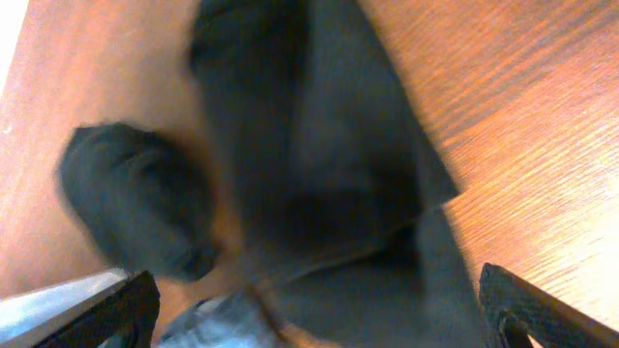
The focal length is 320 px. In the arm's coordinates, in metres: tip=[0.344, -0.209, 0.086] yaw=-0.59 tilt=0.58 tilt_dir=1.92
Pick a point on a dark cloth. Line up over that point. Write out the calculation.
Dark cloth: pixel (133, 187)
Going straight down, the gripper lands at: (364, 237)
Gap right in the picture ≈ -0.146 m
Gap up in the picture ≈ 0.014 m
Picture right, in the arm's axes = (cos(yaw), sin(yaw)) = (cos(-0.59), sin(-0.59)) = (0.831, -0.556)
Picture up, in the arm's axes = (-sin(yaw), cos(yaw)) = (0.556, 0.831)
Move = gap right × picture right + gap up × picture up = -0.146 × (0.831, -0.556) + 0.014 × (0.556, 0.831) = (-0.114, 0.093) m
Target = tip + move = (0.344, -0.209) + (-0.114, 0.093) = (0.230, -0.116) m
Distance to move = √((-0.114)² + 0.093²) = 0.147 m
Already lined up (within 0.02 m)? 0.147 ≥ 0.02, so no
